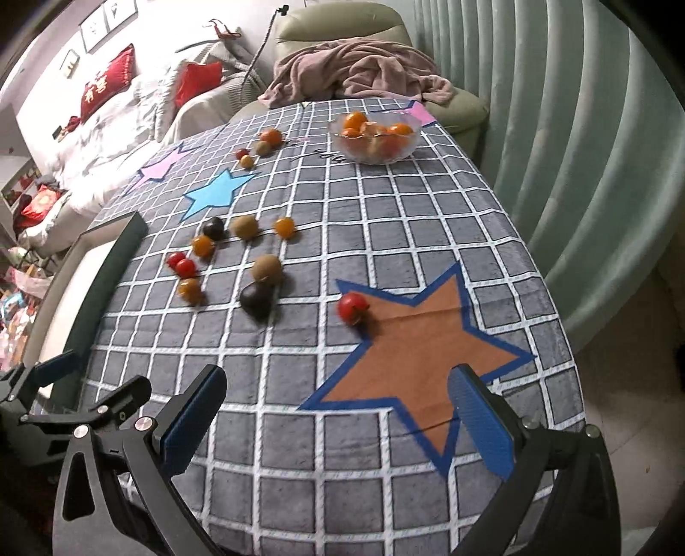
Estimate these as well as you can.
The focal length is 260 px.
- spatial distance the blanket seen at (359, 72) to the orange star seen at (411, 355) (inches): 39.2
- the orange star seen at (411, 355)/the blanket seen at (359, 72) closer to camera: orange star
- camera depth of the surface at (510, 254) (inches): 7.9
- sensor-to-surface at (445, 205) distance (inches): 9.9
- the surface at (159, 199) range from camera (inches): 14.5
